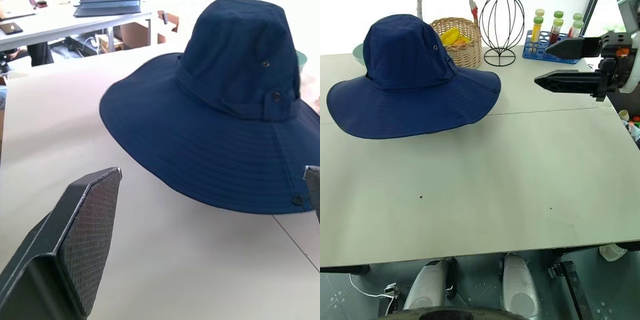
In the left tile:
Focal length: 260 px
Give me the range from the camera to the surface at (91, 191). 7.6 cm
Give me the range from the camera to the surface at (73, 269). 6.4 cm
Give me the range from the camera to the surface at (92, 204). 7.6 cm
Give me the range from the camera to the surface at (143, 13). 127.6 cm
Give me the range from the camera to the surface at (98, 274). 8.0 cm
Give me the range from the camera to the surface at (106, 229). 8.9 cm
